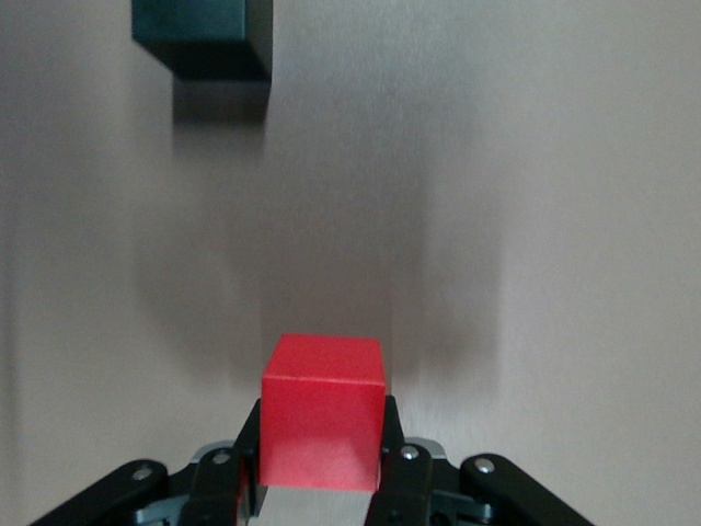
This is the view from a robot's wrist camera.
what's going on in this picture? a black gripper is holding a red cube over a plain grey surface, with a dark teal block partly in view near the top.
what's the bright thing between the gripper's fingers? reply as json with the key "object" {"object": "red cube"}
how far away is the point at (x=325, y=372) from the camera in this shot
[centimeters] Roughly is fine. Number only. 12
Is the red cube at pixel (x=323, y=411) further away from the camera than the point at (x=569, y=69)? no
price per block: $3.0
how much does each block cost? each block costs $3.0.
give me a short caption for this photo gripper with a red cube
